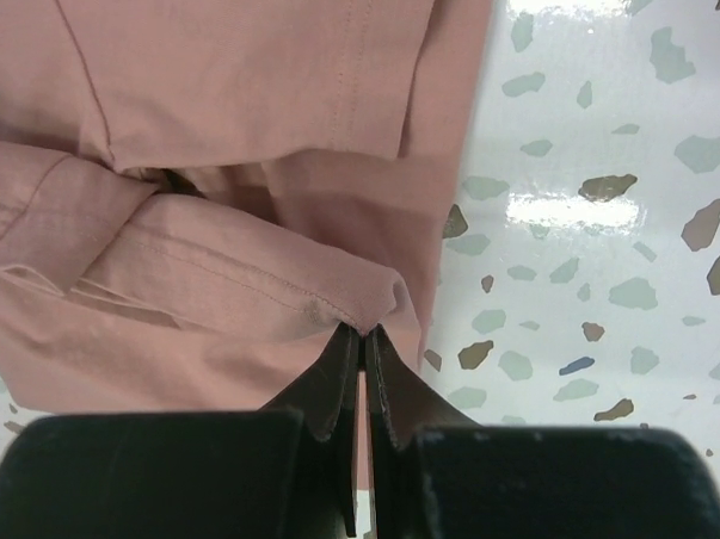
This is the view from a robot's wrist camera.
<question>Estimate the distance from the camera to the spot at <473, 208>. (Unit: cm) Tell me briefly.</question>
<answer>It's roughly 18.8 centimeters from the lens.</answer>
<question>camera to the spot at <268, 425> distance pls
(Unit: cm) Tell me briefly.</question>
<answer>Estimated at 3.3 centimeters.</answer>
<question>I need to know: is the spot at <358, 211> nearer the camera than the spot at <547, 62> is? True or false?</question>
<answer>false</answer>
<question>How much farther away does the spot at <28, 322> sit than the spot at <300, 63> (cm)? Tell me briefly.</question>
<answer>5.9 centimeters farther.</answer>
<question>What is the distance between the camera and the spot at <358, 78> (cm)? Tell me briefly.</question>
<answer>About 16.3 centimeters.</answer>
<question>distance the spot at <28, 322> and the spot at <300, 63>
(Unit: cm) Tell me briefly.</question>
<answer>Just about 17.7 centimeters.</answer>
